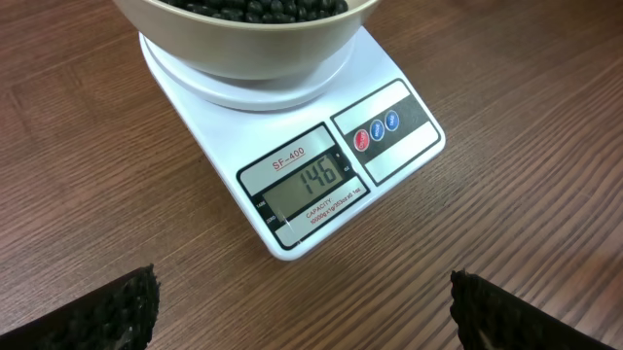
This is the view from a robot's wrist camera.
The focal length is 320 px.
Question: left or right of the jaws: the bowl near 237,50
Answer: Confirmed: left.

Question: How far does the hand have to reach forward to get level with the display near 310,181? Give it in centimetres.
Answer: The display near 310,181 is 10.5 cm ahead.

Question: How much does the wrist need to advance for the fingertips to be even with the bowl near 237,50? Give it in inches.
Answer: 3.0 in along the approach axis.

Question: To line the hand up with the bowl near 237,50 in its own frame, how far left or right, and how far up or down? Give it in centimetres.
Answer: You'd move 3.2 cm to the left and 6.1 cm up.

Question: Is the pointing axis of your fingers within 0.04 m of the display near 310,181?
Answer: Yes

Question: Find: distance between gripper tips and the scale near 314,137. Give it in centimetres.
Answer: Something like 12.4 cm.

